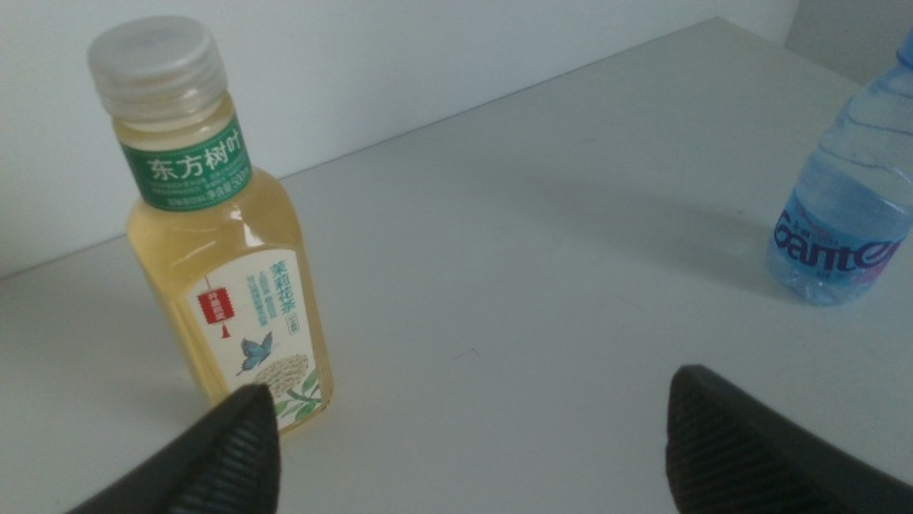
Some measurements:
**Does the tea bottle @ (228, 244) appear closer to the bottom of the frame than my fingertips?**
No.

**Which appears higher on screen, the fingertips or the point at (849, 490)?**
The fingertips.

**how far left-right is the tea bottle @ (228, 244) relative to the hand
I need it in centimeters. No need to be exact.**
9 cm left.

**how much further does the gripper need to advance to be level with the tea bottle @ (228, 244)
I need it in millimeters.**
~132 mm.

